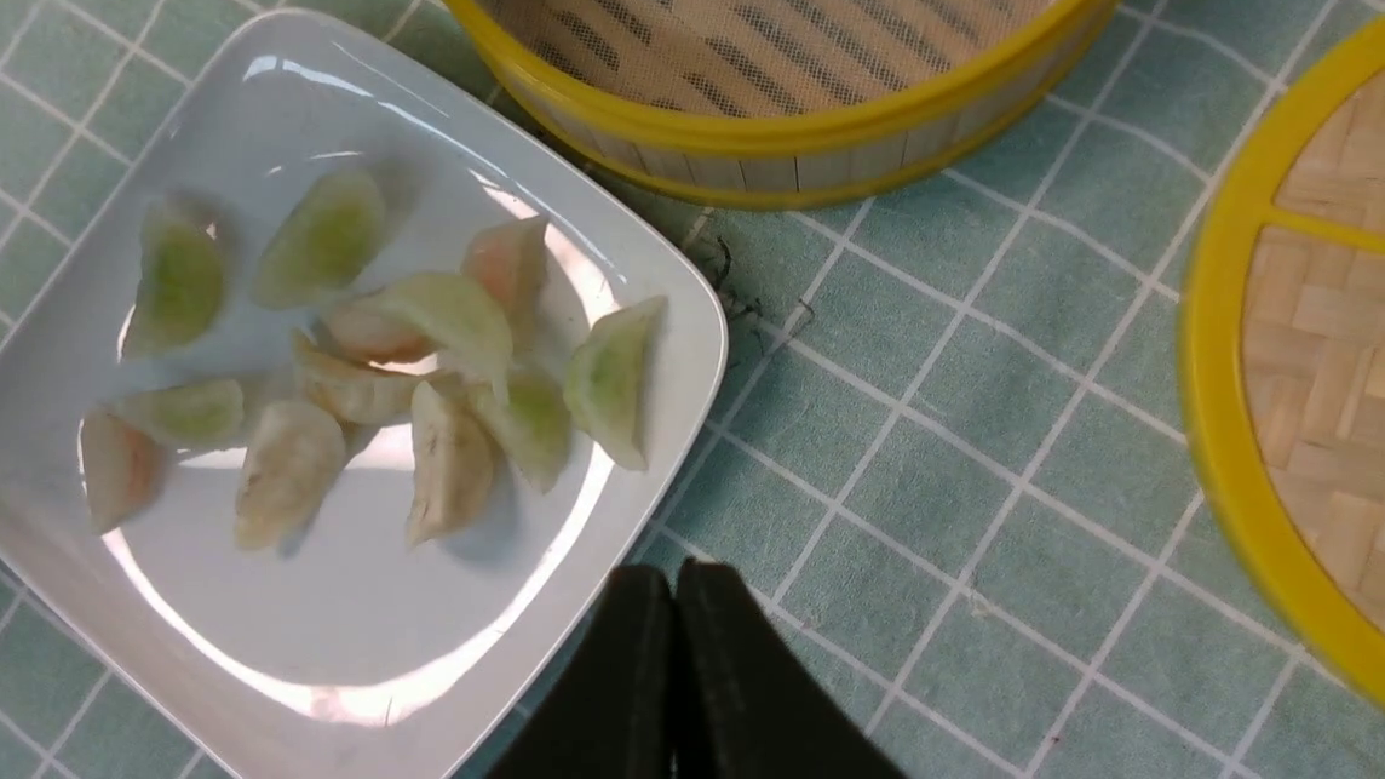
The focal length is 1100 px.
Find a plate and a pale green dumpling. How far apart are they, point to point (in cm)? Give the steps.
Plate: pixel (338, 656), depth ~ 39.0 cm
Pale green dumpling: pixel (602, 389), depth ~ 37.4 cm
Difference across the image ~ 13.3 cm
Depth difference = 39.0 - 37.4 = 1.6 cm
Total distance = sqrt(difference across the image**2 + depth difference**2) = sqrt(13.3**2 + 1.6**2) = 13.4 cm
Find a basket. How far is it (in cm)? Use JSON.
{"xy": [881, 108], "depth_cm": 32.1}
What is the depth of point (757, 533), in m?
0.376
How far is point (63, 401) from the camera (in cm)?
41.9
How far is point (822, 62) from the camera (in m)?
0.371
